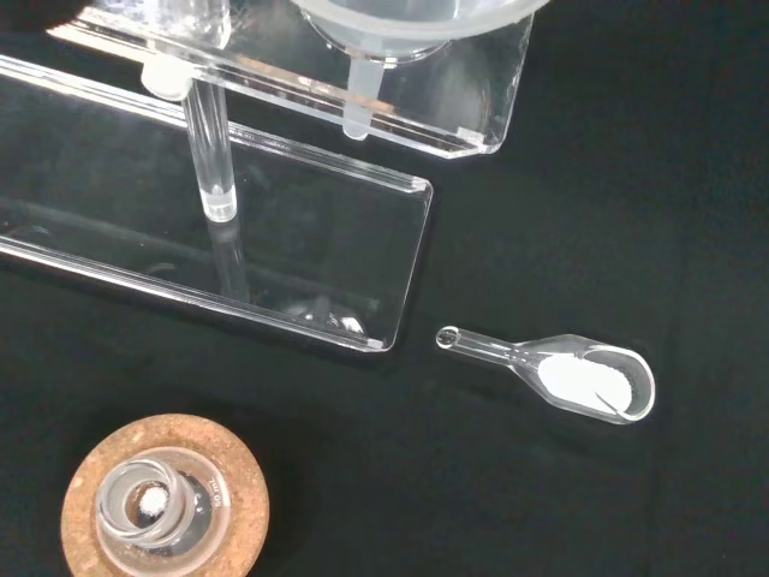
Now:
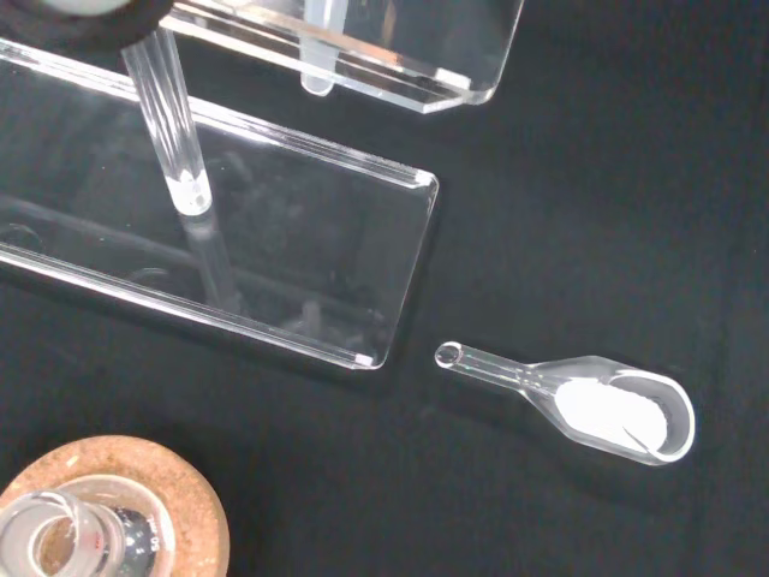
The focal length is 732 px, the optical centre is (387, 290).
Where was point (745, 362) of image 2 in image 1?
[696, 335]
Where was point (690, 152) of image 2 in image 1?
[647, 154]
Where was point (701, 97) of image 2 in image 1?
[655, 106]
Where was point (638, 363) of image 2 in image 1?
[607, 339]
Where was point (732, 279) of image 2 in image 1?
[684, 265]
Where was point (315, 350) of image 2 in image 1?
[332, 336]
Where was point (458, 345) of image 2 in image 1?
[455, 329]
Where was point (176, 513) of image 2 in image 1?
[228, 477]
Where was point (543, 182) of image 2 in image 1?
[522, 184]
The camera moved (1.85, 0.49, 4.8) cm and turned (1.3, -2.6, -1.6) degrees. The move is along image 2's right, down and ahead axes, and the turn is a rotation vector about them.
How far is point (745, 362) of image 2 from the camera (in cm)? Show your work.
Same point in image 1: (696, 335)
Lens distortion: small
Without the rotation = (696, 335) rotated by (-1.3, 2.6, 1.6) degrees = (735, 362)
Disparity in x = 735 - 745 = -10 px
Pixels from centre = 735 - 387 = 348 px
Depth = (focal length * move right - pixels from centre * move ahead) / disparity = (732 * 1.85 - 348 * 4.8) / (-10) = (1354.2 - 1670.4) / (-10) = -316.2 / (-10) = 31.6 cm
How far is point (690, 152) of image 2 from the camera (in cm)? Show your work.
Same point in image 1: (647, 154)
Lens distortion: small
Without the rotation = (647, 154) rotated by (-1.3, 2.6, 1.6) degrees = (687, 177)
Disparity in y = 177 - 152 = 25 px
Pixels from centre = 177 - 290 = -113 px
Depth = (focal length * move down - pixels from centre * move ahead) / disparity = (732 * 0.49 - (-113) * 4.8) / 25 = (358.68 - (-542.4)) / 25 = 901.08 / 25 = 36.0 cm
